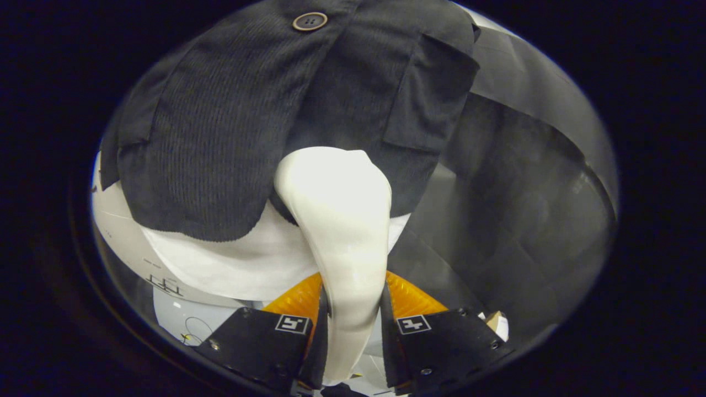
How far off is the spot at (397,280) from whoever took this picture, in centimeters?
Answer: around 11.9 centimeters
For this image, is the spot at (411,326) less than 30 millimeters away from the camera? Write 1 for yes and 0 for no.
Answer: 0
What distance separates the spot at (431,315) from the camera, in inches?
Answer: around 2.6 inches
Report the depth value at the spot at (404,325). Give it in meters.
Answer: around 0.062 meters
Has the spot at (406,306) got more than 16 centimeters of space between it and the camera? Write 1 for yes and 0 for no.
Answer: 0
